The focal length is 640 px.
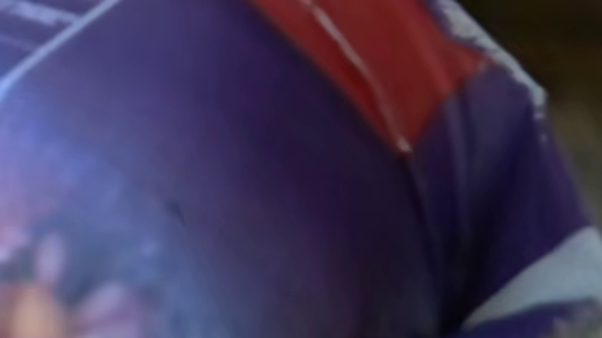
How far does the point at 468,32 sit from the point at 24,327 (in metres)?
0.049

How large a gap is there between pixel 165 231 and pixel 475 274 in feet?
0.098

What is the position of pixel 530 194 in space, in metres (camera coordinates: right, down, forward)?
(0.021, 0.003, 0.065)

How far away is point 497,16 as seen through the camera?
2.77 inches

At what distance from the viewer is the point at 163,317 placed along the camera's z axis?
0.046 metres

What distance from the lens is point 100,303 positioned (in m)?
0.047

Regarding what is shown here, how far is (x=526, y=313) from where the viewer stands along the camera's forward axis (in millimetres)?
60

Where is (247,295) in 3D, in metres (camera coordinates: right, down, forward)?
(-0.004, 0.010, 0.048)

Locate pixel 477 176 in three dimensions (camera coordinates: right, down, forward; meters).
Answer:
(0.016, 0.001, 0.062)

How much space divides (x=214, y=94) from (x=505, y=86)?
29 mm

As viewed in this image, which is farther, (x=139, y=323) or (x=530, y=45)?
(x=530, y=45)

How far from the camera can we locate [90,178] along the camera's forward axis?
0.048 meters

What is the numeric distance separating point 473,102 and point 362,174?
1.5cm

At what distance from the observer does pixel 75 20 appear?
54 mm

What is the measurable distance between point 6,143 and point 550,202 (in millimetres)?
50

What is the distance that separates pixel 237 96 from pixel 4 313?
0.085ft

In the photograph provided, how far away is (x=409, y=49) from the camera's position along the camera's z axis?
0.062m

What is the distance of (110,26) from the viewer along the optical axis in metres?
0.054

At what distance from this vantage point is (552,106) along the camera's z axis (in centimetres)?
7.2
